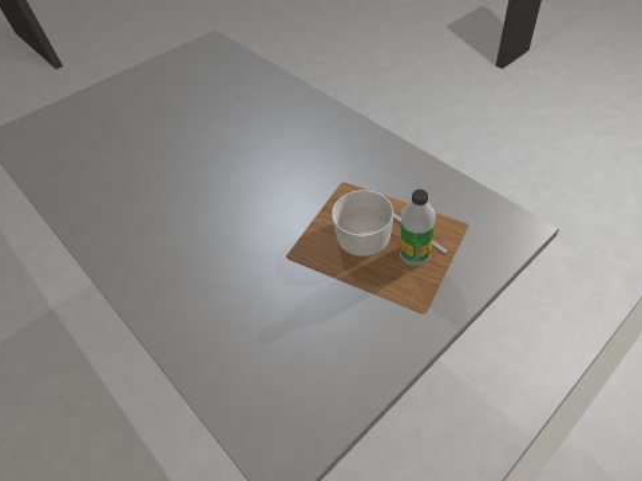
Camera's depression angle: 50°
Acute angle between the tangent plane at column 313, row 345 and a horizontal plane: 0°
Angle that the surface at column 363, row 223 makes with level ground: 0°
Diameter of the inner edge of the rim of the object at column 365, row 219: 5.0 inches
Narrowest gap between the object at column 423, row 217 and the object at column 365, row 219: 1.0 inches
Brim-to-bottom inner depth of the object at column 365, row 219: 2.7 inches
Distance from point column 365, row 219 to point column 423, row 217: 8.3 inches
